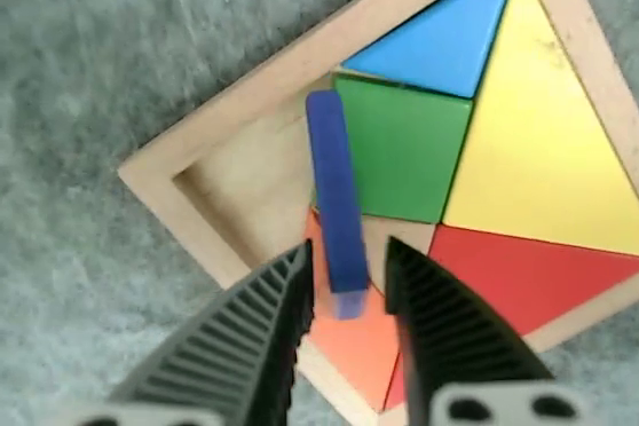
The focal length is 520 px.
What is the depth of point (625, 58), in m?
0.143
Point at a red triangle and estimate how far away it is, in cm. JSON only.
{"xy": [515, 277], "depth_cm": 16.9}
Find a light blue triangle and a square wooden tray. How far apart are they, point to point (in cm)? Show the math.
Light blue triangle: at (441, 42), depth ≈ 13.3 cm
Square wooden tray: at (173, 179), depth ≈ 14.5 cm
Difference in the image plane ≈ 8.1 cm
Depth difference = 14.5 - 13.3 = 1.2 cm
Total distance = √(difference in the image plane² + depth difference²) = √(8.1² + 1.2²) = 8.2 cm
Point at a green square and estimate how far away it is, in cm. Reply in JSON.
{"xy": [401, 146], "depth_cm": 14.4}
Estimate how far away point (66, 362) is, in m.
0.181
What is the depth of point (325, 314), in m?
0.168
